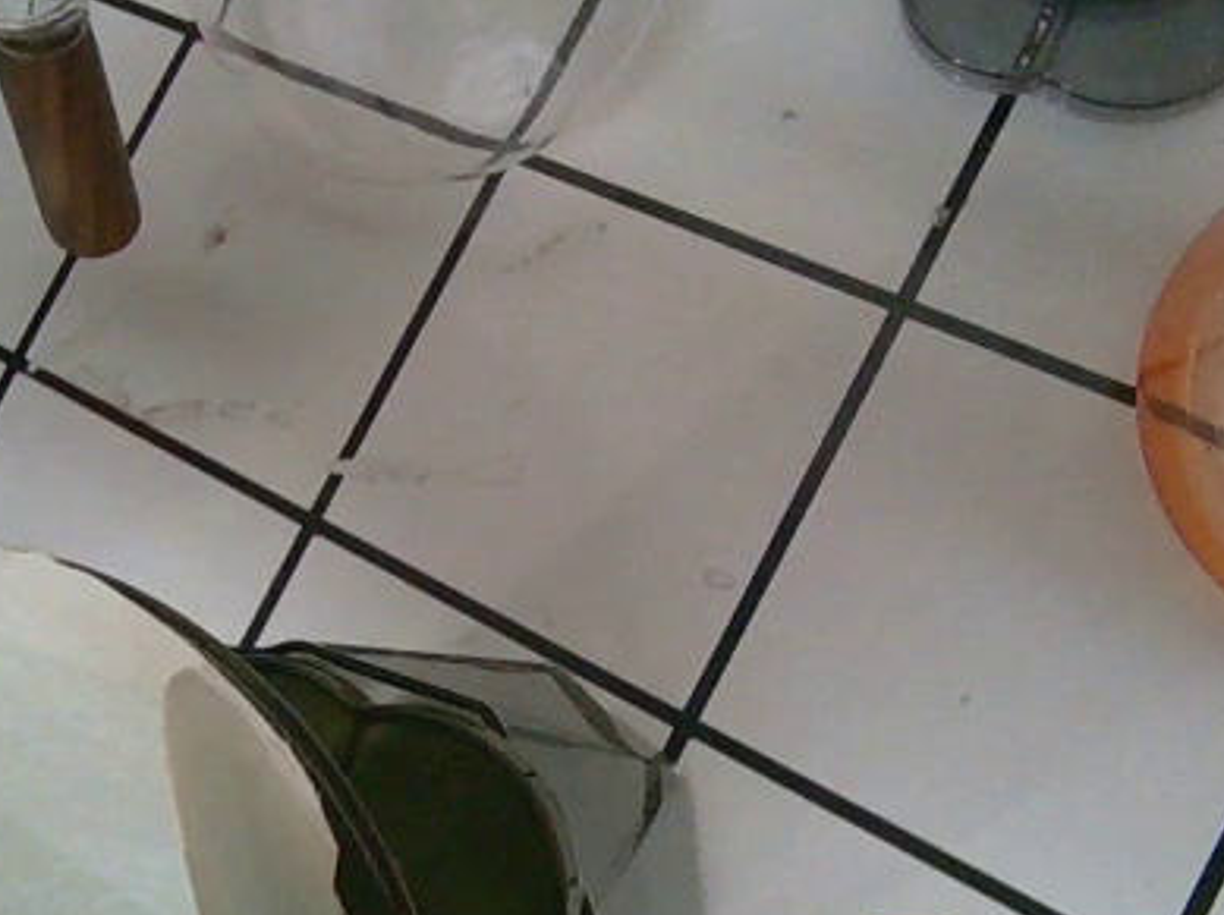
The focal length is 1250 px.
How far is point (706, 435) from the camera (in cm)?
27.1
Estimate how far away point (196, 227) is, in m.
0.319
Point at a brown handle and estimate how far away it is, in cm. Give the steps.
Location: (48, 70)
Edge pixels: (24, 151), (117, 122)
Size in the image = √((117 − 24)² + (151 − 122)²) = 97 px
Actual size ≈ 2.0 cm
Distance from the camera = focal length × actual size ÷ size in the image = 1250 × 2.0 ÷ 97 = 25.8 cm
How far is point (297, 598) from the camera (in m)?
0.292
